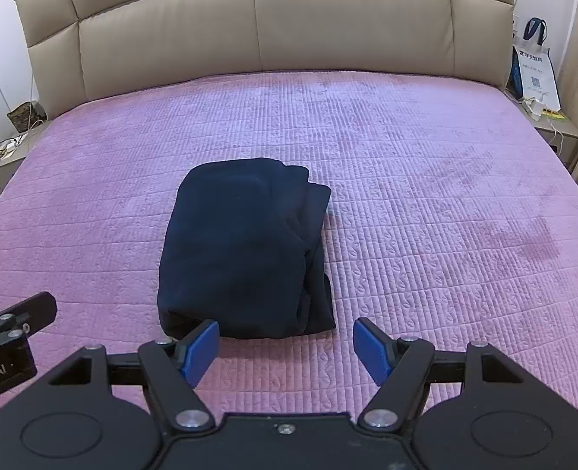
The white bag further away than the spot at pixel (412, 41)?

Yep

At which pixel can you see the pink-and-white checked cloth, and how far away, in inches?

I can't spot any pink-and-white checked cloth.

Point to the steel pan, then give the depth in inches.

I'd need a view that shows the steel pan, and this one doesn't.

